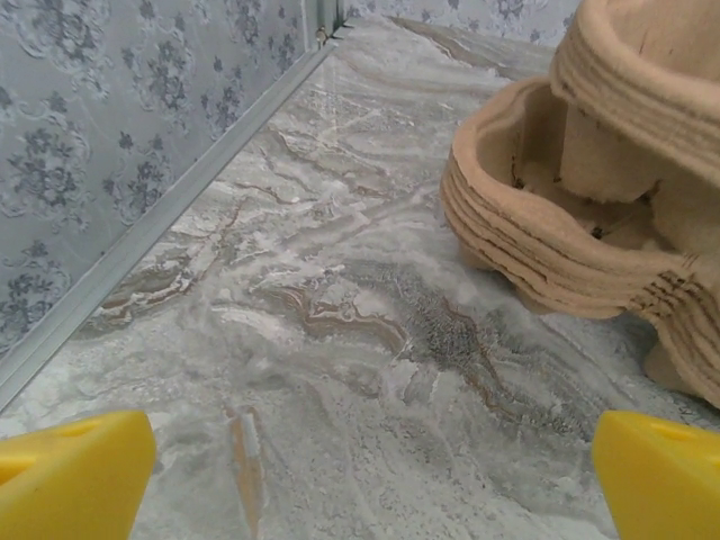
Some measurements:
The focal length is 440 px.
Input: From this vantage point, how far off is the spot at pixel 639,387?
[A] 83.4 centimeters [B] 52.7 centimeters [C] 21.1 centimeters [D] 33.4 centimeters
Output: C
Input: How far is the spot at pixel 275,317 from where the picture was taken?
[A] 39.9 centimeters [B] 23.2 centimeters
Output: B
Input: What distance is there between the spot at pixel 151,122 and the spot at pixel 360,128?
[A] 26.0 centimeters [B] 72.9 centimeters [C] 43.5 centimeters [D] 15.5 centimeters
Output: D
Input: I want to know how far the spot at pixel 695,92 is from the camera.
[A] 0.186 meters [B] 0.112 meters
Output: B
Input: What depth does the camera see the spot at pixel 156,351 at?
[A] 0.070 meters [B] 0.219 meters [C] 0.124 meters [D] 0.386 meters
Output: B
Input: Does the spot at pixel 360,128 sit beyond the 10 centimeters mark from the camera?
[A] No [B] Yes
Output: B
